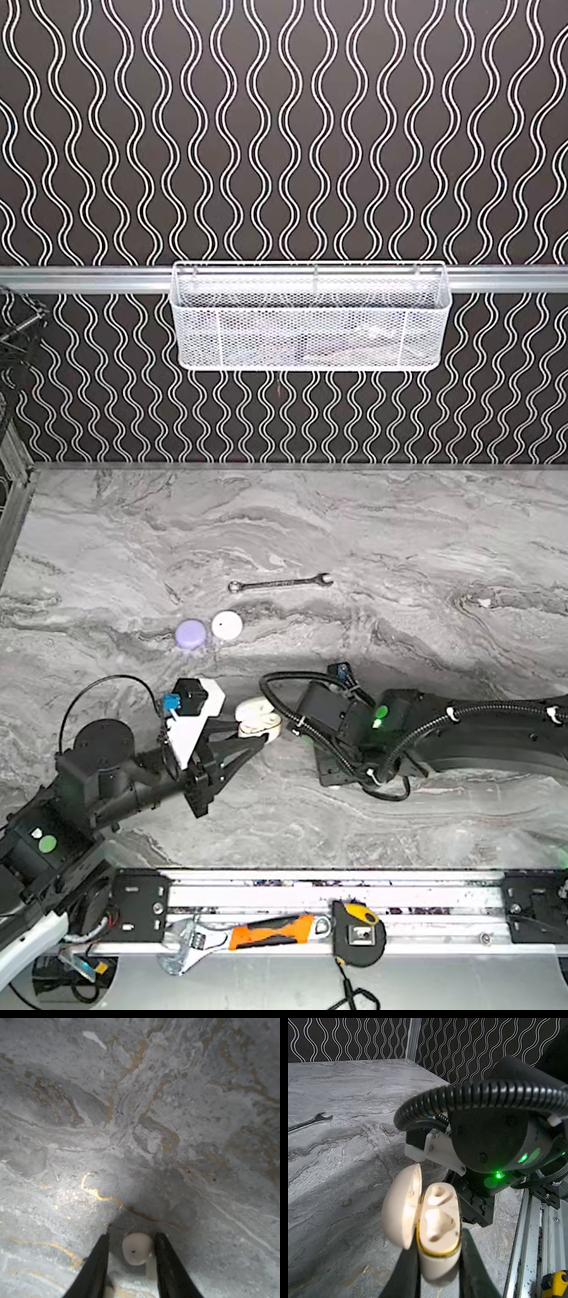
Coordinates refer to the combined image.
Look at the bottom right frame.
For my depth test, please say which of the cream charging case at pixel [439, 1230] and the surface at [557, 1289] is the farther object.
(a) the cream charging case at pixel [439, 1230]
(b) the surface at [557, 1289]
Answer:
(b) the surface at [557, 1289]
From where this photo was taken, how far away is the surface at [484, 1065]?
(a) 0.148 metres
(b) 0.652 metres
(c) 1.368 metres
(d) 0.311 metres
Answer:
(b) 0.652 metres
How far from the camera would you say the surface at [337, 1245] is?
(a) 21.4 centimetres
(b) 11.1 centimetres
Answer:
(a) 21.4 centimetres
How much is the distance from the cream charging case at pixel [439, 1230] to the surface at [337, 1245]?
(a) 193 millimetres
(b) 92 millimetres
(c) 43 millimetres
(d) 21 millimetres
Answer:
(a) 193 millimetres
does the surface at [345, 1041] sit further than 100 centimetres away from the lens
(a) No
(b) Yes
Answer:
(a) No
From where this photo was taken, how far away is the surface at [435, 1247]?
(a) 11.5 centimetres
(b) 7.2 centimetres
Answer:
(b) 7.2 centimetres
